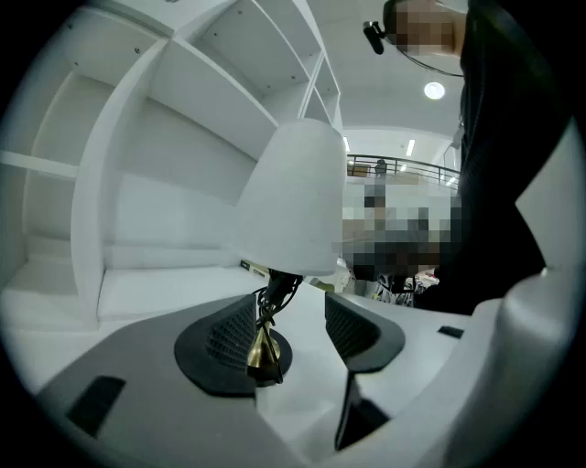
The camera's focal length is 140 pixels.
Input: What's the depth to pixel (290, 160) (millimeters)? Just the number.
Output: 125
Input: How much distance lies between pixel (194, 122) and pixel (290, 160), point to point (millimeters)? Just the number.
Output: 490
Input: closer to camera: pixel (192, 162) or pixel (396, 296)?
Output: pixel (192, 162)
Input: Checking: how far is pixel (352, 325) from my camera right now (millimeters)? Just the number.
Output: 64
